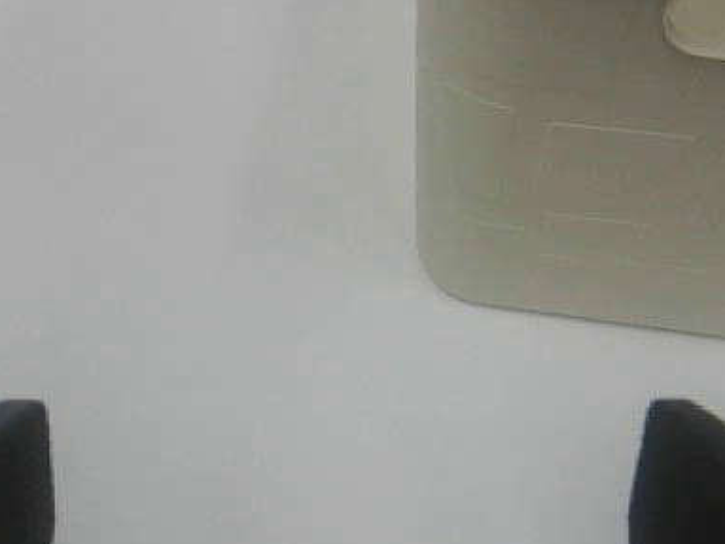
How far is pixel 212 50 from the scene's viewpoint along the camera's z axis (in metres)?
0.524

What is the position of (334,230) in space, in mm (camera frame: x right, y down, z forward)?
(-14, -20, 449)

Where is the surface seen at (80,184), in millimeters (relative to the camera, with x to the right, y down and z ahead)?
(-139, -43, 463)

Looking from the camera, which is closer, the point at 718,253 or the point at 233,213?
the point at 718,253

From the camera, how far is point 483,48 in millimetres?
290

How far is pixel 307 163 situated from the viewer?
1.555ft

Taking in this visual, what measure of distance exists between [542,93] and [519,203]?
61mm

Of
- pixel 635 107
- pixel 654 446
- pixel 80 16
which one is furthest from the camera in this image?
pixel 80 16

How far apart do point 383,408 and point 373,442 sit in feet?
0.052

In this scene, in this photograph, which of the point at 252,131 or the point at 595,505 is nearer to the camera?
the point at 595,505

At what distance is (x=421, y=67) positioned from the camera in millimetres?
324

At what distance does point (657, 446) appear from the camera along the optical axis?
116mm

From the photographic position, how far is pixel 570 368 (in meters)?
0.407

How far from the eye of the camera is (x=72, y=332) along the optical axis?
0.412 metres

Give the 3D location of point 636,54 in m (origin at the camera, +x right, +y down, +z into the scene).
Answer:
(0.081, -0.064, 0.277)

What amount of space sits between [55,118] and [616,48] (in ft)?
1.041

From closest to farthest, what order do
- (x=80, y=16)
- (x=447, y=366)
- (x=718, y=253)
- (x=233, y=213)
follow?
(x=718, y=253) → (x=447, y=366) → (x=233, y=213) → (x=80, y=16)

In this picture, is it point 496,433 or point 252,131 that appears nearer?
point 496,433

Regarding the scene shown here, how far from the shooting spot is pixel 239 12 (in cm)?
54.4

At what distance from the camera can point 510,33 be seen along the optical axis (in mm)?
281

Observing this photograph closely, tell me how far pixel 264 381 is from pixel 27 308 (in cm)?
11.3

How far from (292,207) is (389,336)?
8.6cm

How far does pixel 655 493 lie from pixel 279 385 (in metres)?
0.291
